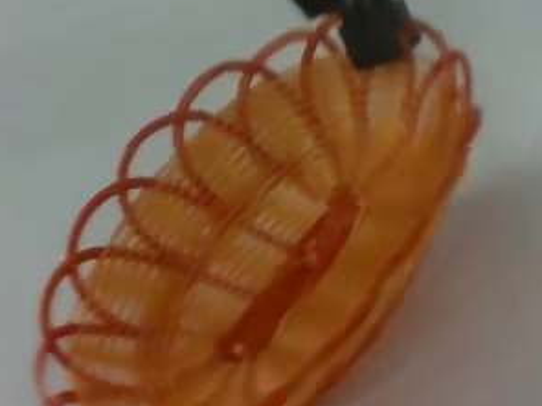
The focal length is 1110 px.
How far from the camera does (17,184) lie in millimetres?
492

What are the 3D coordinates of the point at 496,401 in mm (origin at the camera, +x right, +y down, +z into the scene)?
(66, 58, 324)

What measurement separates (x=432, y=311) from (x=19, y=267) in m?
0.17

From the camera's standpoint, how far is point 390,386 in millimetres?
340

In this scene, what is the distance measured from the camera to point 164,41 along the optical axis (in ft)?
1.83

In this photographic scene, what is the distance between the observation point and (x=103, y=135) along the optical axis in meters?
0.50

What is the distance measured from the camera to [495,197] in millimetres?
394

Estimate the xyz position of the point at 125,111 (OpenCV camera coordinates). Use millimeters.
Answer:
(-67, -43, 515)

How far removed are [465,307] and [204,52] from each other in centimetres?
22.9

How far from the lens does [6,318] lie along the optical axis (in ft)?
1.38

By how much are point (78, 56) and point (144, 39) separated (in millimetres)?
36

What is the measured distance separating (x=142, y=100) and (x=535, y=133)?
19.1 cm

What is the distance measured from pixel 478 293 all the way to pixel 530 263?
0.066ft

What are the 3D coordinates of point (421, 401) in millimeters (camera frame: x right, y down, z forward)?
(45, 59, 332)

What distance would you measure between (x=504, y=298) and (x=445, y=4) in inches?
7.68

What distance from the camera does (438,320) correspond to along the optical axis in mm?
356

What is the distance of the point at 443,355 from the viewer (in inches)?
13.51

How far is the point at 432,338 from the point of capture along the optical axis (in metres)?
0.35
